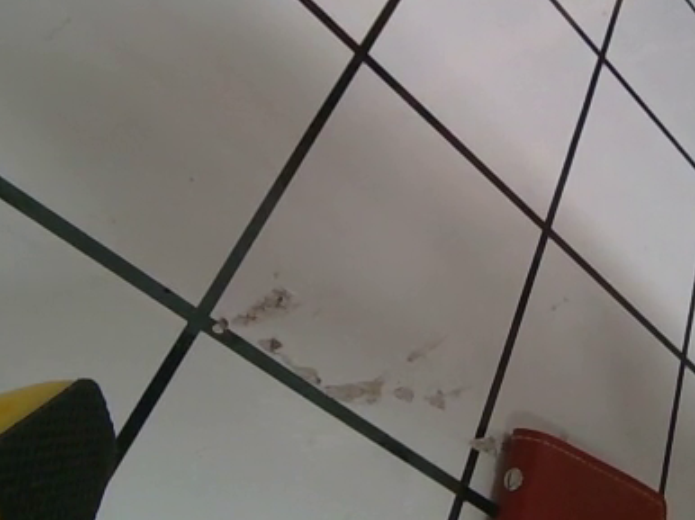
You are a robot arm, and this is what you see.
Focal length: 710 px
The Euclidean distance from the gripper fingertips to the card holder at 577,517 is 6.6 in.
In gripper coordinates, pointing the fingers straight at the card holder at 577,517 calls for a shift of 1.7 in to the right and 5.4 in down.
